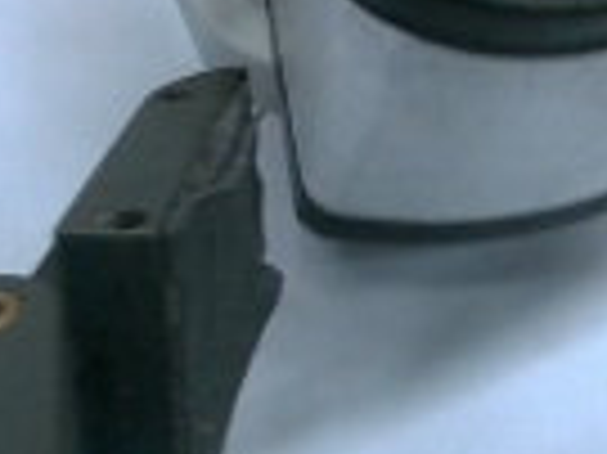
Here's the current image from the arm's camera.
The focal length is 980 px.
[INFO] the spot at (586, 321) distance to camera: 6.0 in
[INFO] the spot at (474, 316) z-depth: 5.9 in
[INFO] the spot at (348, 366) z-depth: 5.8 in
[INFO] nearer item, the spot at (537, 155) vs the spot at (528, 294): the spot at (537, 155)
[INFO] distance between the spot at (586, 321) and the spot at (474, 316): 0.7 in
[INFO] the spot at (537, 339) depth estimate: 5.9 in
